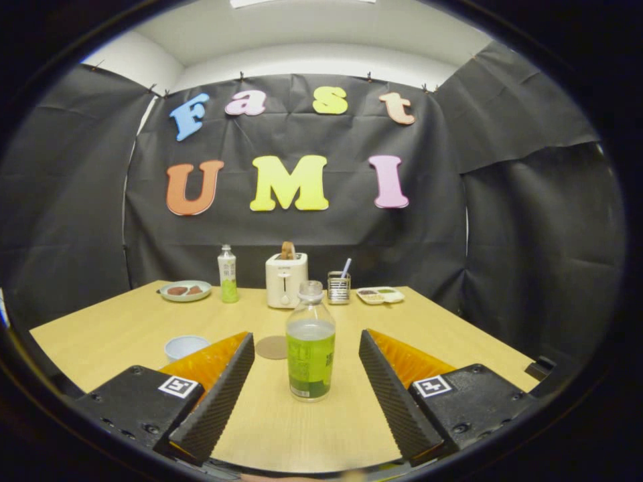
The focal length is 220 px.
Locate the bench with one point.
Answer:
(96, 335)

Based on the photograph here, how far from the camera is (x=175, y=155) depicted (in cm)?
86.4

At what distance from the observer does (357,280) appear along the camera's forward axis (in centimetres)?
91.4

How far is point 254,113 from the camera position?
886mm

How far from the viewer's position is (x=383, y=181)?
927 millimetres

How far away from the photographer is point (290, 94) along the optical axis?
0.915 meters

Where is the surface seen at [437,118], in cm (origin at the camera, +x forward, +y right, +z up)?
(93.1, 70.3, 83.2)

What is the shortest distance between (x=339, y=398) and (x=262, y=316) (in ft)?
1.255

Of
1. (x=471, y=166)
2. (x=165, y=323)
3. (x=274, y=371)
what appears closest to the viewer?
(x=274, y=371)

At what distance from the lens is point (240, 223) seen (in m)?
0.887

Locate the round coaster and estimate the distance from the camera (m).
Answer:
(272, 347), 0.388 m

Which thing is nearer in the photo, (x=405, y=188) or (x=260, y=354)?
(x=260, y=354)

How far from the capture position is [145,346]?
27.4cm

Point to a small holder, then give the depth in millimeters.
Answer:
[337, 287], 667 millimeters

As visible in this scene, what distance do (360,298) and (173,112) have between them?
5.169 feet

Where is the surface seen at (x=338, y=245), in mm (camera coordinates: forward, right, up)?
(907, 72, -21)

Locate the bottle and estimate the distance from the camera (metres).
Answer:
(311, 341), 0.209 metres

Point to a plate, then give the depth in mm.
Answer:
(185, 291), 660 mm

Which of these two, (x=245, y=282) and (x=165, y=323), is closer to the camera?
(x=165, y=323)

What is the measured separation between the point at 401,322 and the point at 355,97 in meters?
1.255

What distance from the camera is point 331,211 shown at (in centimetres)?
91.5

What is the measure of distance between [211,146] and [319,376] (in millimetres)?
1137

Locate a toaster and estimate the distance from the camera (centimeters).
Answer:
[286,279], 60.0 centimeters
